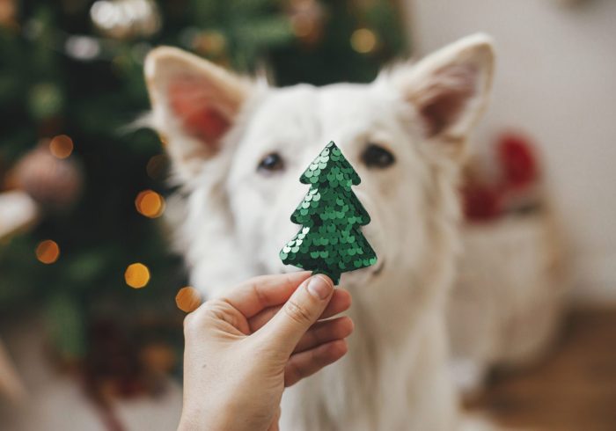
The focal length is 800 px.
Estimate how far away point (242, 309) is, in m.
0.533
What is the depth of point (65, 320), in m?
0.921
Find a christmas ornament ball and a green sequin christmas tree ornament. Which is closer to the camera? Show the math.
Christmas ornament ball: pixel (48, 178), depth ≈ 86.4 cm
Green sequin christmas tree ornament: pixel (329, 219), depth ≈ 51.4 cm
Depths: 51.4 < 86.4
Closer to the camera: green sequin christmas tree ornament
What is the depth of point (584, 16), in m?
1.194
